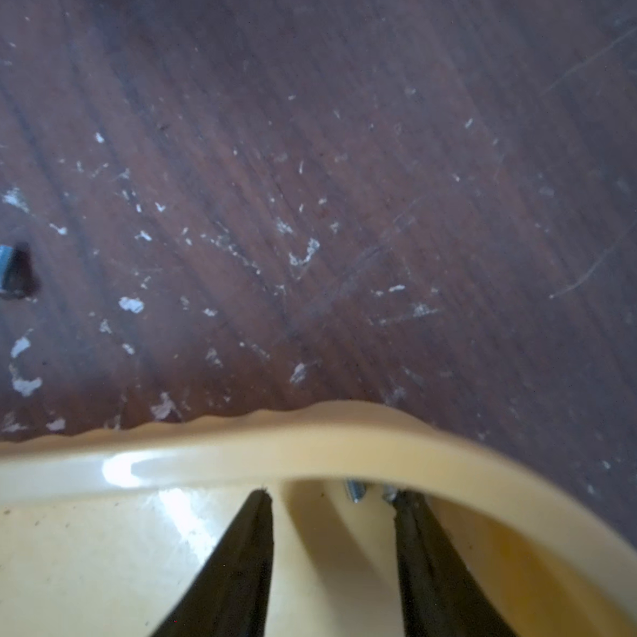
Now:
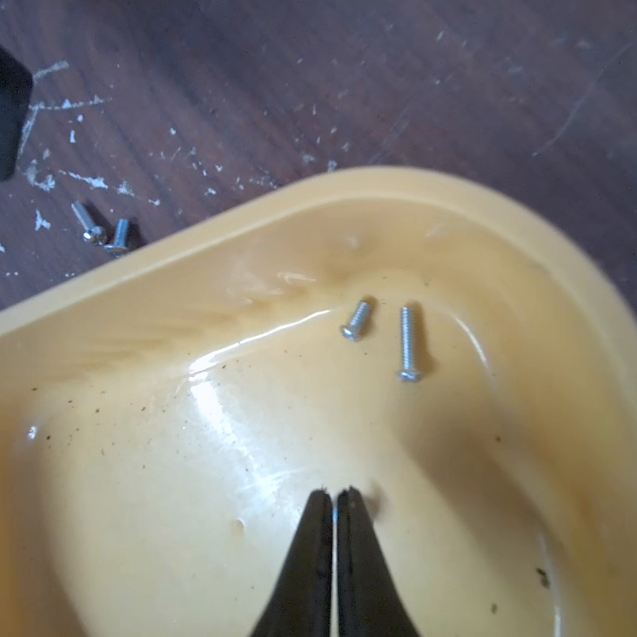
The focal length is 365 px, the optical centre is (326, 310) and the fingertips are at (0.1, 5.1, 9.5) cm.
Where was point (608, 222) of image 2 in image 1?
[613, 393]
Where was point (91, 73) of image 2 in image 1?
out of view
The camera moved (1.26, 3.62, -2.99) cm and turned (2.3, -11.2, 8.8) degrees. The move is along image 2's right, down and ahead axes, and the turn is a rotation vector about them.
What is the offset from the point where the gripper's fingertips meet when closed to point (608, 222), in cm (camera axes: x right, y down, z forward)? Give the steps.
Same point in image 1: (613, 393)
Lens distortion: small
Corrected for the turn = (613, 393) rotated by (-2.3, 11.2, -8.8) degrees = (769, 367)
Disparity in x = 769 - 608 = 161 px
Pixels from centre = 769 - 326 = 443 px
Depth = (focal length · move right - pixels from centre · move ahead) / disparity = (365 · 1.26 - 443 · (-2.99)) / 161 = (459.9 - (-1324.57)) / 161 = 1784.47 / 161 = 11.1 cm
Right of the camera ≈ 8.6 cm
Down from the camera ≈ -2.5 cm
Offset = (right, down, depth) - fingertips = (8.6, -2.5, 11.1) - (0.1, 5.1, 9.5) = (8.5, -7.6, 1.6) cm
Would the fingertips close on that exact spot? no
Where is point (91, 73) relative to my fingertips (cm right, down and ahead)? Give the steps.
Same point in image 1: out of view, so can't triangulate
Estimated depth ≈ 16.9 cm
Right of the camera ≈ -11.0 cm
Down from the camera ≈ -10.3 cm
Offset = (right, down, depth) - fingertips = (-11.0, -10.3, 16.9) - (0.1, 5.1, 9.5) = (-11.1, -15.4, 7.4) cm
Would the fingertips close on that exact spot? no
